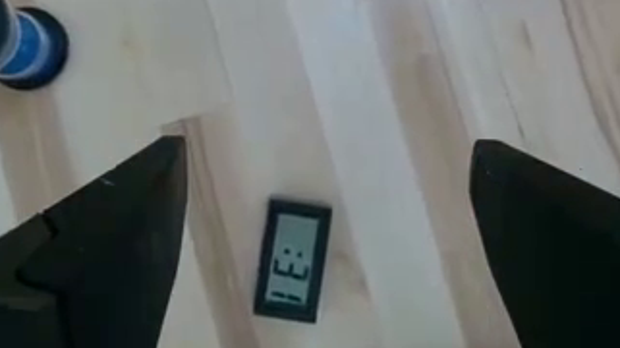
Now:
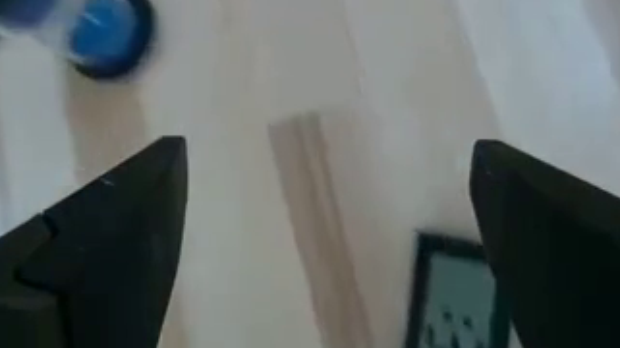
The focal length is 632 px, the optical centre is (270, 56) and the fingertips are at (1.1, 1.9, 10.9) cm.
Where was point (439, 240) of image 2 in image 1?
[283, 204]
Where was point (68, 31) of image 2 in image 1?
[7, 61]
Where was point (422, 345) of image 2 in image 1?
[270, 272]
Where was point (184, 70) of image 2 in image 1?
[93, 82]
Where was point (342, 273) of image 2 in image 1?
[215, 228]
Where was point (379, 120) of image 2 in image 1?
[243, 121]
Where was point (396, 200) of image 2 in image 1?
[254, 176]
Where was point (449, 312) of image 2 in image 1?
[288, 249]
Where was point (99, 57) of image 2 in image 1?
[24, 74]
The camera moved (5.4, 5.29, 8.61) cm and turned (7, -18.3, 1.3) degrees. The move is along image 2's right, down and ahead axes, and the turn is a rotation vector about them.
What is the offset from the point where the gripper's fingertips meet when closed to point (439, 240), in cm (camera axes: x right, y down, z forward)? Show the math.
In image 1: (283, 204)
Lens distortion: small
Corrected for the turn = (283, 204) rotated by (-7, 18.3, -1.3) degrees = (503, 298)
Shift in x = 503 - 439 = 64 px
Pixels from centre = 503 - 270 = 233 px
Depth = (focal length * move right - pixels from centre * move ahead) / shift = (632 * 5.4 - 233 * 8.61) / 64 = (3412.8 - 2006.13) / 64 = 1406.67 / 64 = 22.0 cm
Right of the camera = (x - centre x) * depth / focal length = (439 - 270) * 22.0 / 632 = 5.9 cm
Down from the camera = (y - centre y) * depth / focal length = (240 - 56) * 22.0 / 632 = 6.4 cm
Offset = (right, down, depth) - fingertips = (5.9, 6.4, 22.0) - (1.1, 1.9, 10.9) = (4.8, 4.5, 11.1) cm
Is that point where the fingertips would close? no
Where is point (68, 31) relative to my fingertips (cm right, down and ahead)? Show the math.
In image 1: (7, 61)
Lens distortion: small
Corrected for the turn = (7, 61) rotated by (-7, 18.3, -1.3) degrees = (223, 139)
Shift in x = 223 - 68 = 155 px
Pixels from centre = 223 - 270 = -47 px
Depth = (focal length * move right - pixels from centre * move ahead) / shift = (632 * 5.4 - (-47) * 8.61) / 155 = (3412.8 - (-404.67)) / 155 = 3817.47 / 155 = 24.6 cm
Right of the camera = (x - centre x) * depth / focal length = (68 - 270) * 24.6 / 632 = -7.9 cm
Down from the camera = (y - centre y) * depth / focal length = (31 - 56) * 24.6 / 632 = -1.0 cm
Offset = (right, down, depth) - fingertips = (-7.9, -1.0, 24.6) - (1.1, 1.9, 10.9) = (-9.0, -2.9, 13.7) cm
Is that point where the fingertips would close? no
